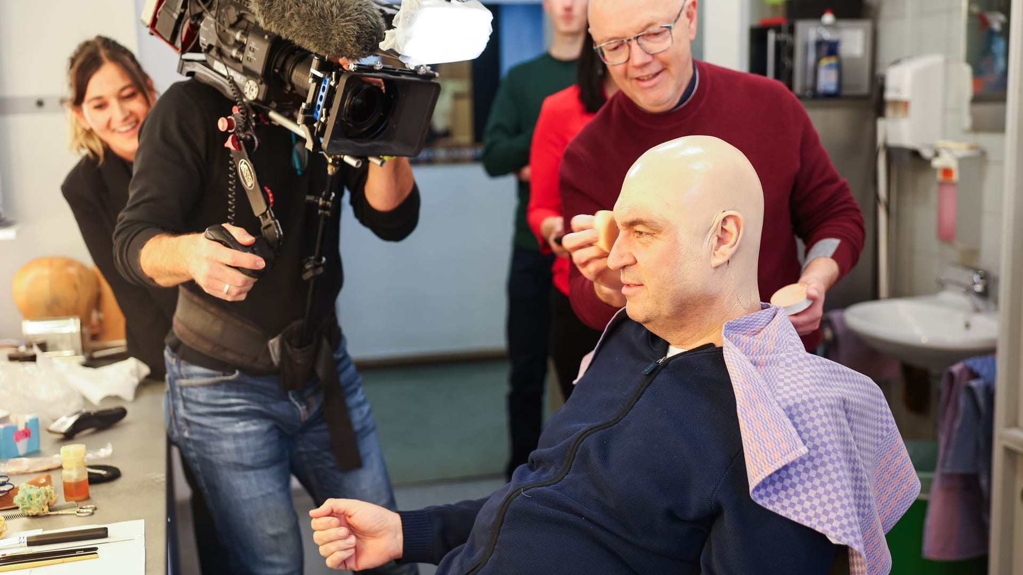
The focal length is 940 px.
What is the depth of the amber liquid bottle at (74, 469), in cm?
157.6
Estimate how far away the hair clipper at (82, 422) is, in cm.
196.2
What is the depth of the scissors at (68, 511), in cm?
154.3
